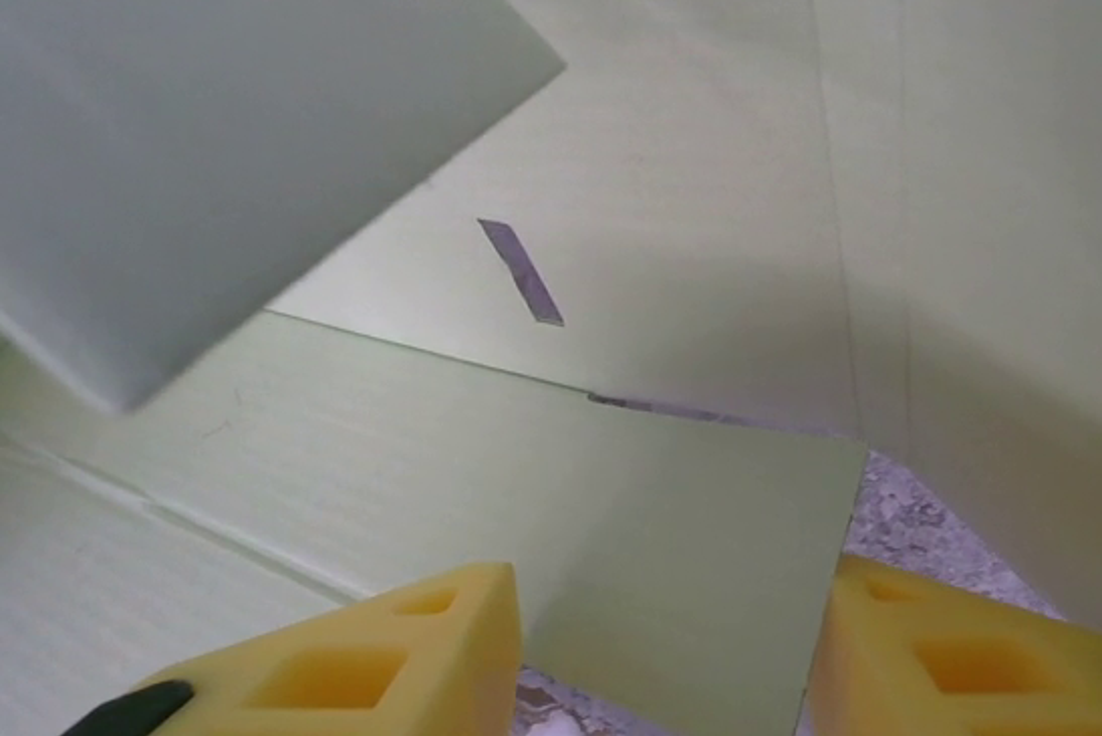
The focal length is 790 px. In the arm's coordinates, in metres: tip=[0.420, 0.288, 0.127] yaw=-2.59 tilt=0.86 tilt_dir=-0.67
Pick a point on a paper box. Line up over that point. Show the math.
Paper box: at (665, 541)
Where the gripper would land: (667, 594)
Offset right in the picture ~ -0.002 m
Offset up in the picture ~ 0.007 m
Picture right, in the arm's axes = (cos(yaw), sin(yaw)) = (cos(-2.59), sin(-2.59)) = (-0.852, -0.524)
Picture up, in the arm's axes = (-sin(yaw), cos(yaw)) = (0.524, -0.852)
Move = offset right * picture right + offset up * picture up = -0.002 * (-0.852, -0.524) + 0.007 * (0.524, -0.852) = (0.005, -0.005) m
New position = tip + move = (0.420, 0.288) + (0.005, -0.005) = (0.425, 0.283) m
Length of the move = sqrt(0.005**2 + (-0.005)**2) = 0.007 m
Lined up already (within 0.02 m)? 0.007 < 0.02, so yes
